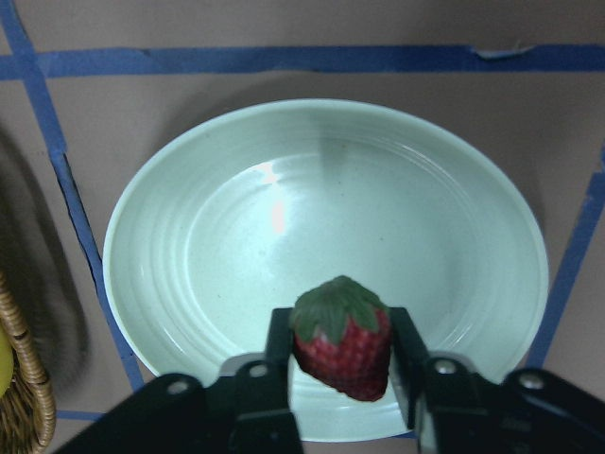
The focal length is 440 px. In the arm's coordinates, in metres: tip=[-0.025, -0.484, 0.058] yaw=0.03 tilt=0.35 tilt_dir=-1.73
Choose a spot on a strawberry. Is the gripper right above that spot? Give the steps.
Strawberry: pixel (338, 321)
Going straight down, the gripper lands at: (341, 332)
Offset right in the image ≈ 0.000 m
Offset up in the image ≈ 0.020 m
Image right, in the arm's axes = (cos(yaw), sin(yaw)) = (cos(0.03), sin(0.03)) = (1.000, 0.030)
Image up, in the arm's axes = (-sin(yaw), cos(yaw)) = (-0.030, 1.000)
Move = offset right × image right + offset up × image up = 0.000 × (1.000, 0.030) + 0.020 × (-0.030, 1.000) = (-0.001, 0.020) m
Goal = tip + move = (-0.025, -0.484) + (-0.001, 0.020) = (-0.026, -0.464) m
Length of the move = √((-0.001)² + 0.020²) = 0.02002 m
Lined up (within 0.02 m)? 0.02002 ≥ 0.02, so no
